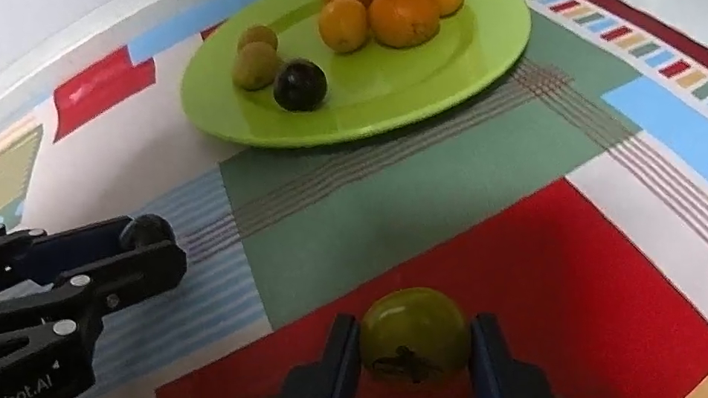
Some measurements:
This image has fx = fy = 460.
> What's the yellow-green fruit's width, in cm?
The width across the yellow-green fruit works out to 2.8 centimetres.
> The yellow-green fruit and the patterned mat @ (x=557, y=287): which is further from the camera?
From the camera's viewpoint, the farther of the yellow-green fruit and the patterned mat is the patterned mat.
